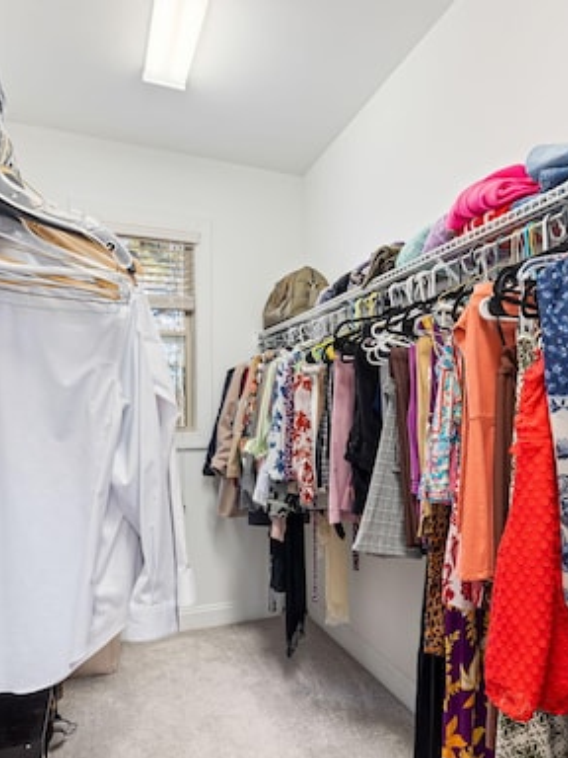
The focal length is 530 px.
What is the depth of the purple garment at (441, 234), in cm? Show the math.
Edges: (422, 250), (455, 232)
True size ≈ 12.1 cm
Size in the image = sqrt((455 - 422)^2 + (250 - 232)^2) = 38 px
Depth = focal length * true size / size in the image = 530 * 12.1 / 38 = 168.8 cm
